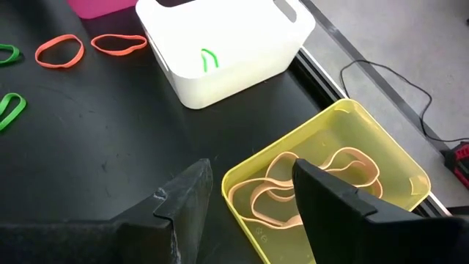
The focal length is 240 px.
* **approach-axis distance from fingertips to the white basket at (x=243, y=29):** 31.1 centimetres
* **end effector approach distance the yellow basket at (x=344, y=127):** 17.9 centimetres
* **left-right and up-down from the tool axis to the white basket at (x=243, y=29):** right: 0.5 centimetres and up: 7.2 centimetres
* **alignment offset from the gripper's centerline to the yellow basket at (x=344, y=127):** right: 12.6 centimetres and down: 4.3 centimetres
